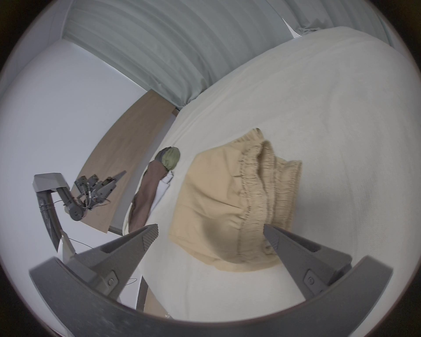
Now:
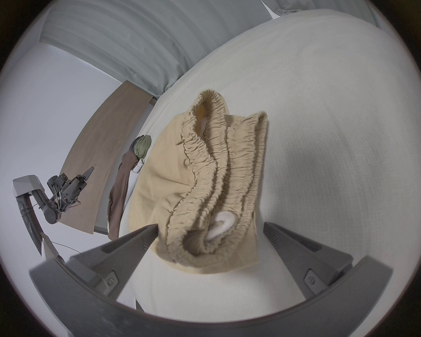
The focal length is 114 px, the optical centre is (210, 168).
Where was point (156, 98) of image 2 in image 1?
[178, 109]
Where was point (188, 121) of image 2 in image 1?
[250, 164]
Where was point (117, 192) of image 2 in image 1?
[143, 198]
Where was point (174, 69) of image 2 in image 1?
[198, 83]
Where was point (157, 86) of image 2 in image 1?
[180, 97]
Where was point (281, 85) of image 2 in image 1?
[311, 133]
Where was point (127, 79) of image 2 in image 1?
[152, 88]
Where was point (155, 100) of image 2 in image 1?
[178, 110]
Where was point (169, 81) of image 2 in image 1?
[192, 94]
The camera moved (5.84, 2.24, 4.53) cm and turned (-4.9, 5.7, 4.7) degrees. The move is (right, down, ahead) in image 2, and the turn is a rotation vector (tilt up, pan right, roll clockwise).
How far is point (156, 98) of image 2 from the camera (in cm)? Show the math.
Match in image 1: (178, 109)
Lens distortion: too large to triangulate
Depth ~ 115.4 cm
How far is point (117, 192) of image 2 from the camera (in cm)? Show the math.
Match in image 1: (143, 198)
Lens distortion: too large to triangulate
Depth ~ 41.4 cm
